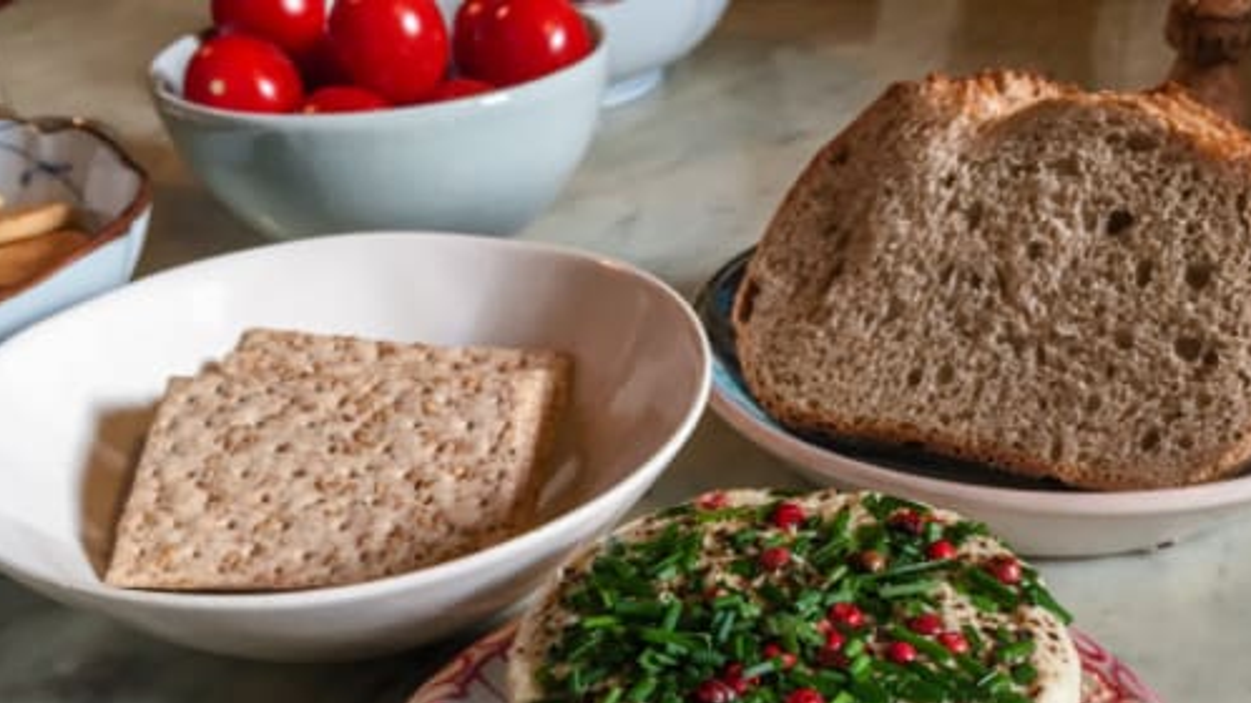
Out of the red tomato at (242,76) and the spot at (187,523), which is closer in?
spot at (187,523)
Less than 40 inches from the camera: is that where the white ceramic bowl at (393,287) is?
Yep.
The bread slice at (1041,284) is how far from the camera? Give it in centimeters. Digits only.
58
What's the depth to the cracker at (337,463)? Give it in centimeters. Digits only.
56
